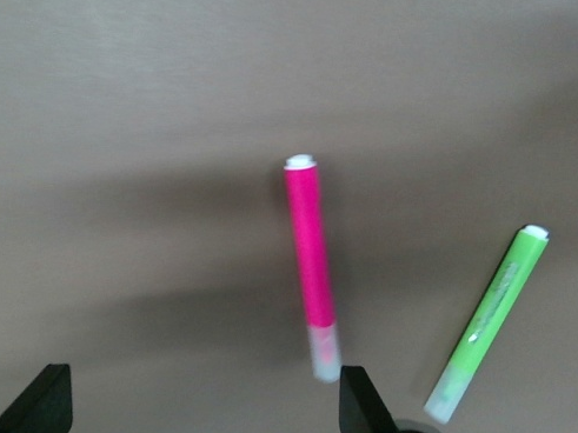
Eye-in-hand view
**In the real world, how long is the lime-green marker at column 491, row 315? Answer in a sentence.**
Measured end to end, the lime-green marker at column 491, row 315 is approximately 13.7 cm.

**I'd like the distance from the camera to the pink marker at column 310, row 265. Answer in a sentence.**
Seen from the camera, the pink marker at column 310, row 265 lies at a depth of 24.8 cm.

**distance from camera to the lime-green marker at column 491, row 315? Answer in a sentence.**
The picture puts the lime-green marker at column 491, row 315 at a depth of 27.0 cm.

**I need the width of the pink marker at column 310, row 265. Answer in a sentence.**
For the pink marker at column 310, row 265, the width is 1.5 cm.

